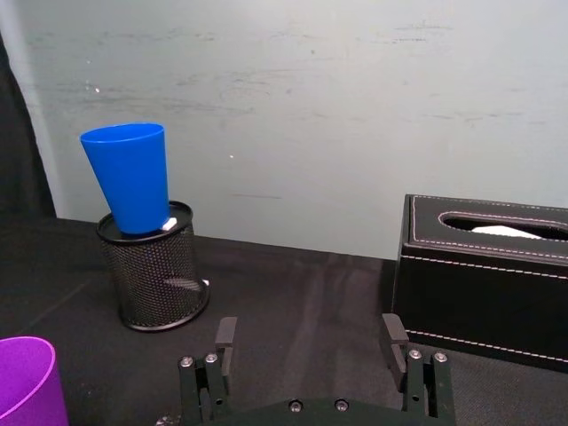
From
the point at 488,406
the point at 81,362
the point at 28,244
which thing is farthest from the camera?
the point at 28,244

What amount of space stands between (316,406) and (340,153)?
644 mm

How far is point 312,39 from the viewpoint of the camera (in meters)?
0.643

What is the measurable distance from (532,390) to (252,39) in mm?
669

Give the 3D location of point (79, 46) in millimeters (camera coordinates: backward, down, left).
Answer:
(-770, -372, 454)

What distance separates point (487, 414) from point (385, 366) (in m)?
0.073

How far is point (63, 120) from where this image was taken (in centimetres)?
85.9

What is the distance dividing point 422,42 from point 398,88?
3.27 inches

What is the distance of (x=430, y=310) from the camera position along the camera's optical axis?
28.5cm

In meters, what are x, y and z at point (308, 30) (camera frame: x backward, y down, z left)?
(-0.639, -0.337, -0.046)

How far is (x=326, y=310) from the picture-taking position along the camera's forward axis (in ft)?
1.130

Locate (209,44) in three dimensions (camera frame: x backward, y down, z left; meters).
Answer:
(-0.694, -0.338, 0.147)

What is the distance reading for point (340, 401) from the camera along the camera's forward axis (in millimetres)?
104

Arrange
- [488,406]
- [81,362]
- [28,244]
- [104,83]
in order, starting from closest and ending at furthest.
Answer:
[488,406]
[81,362]
[28,244]
[104,83]

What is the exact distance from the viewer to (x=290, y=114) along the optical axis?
2.319ft

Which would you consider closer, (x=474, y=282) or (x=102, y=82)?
(x=474, y=282)

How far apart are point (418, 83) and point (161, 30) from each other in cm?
52.0

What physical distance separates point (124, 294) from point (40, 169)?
2.455ft

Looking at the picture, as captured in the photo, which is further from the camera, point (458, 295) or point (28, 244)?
point (28, 244)

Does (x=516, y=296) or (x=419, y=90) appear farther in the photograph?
(x=419, y=90)

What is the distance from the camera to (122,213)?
0.922 ft

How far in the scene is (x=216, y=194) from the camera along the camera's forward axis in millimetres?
825

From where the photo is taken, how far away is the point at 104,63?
0.770 meters
